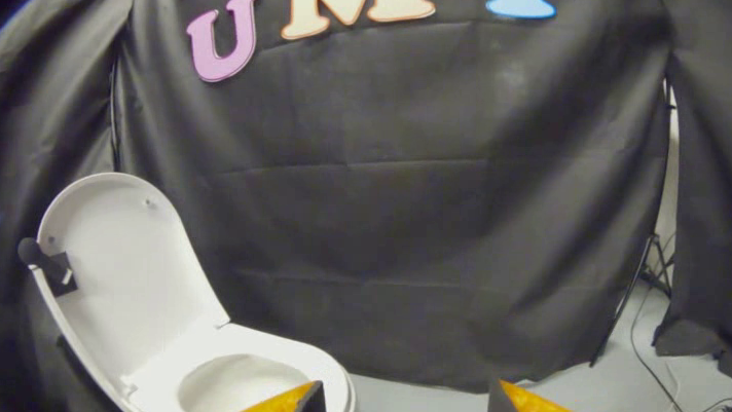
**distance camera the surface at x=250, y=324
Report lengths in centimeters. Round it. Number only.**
104

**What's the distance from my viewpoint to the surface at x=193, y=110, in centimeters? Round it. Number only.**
88

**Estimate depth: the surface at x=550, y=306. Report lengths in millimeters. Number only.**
711

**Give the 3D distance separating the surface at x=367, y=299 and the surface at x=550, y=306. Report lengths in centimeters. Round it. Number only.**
48

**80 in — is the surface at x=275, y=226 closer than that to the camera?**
yes

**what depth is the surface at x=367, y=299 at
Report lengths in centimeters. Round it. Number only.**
86

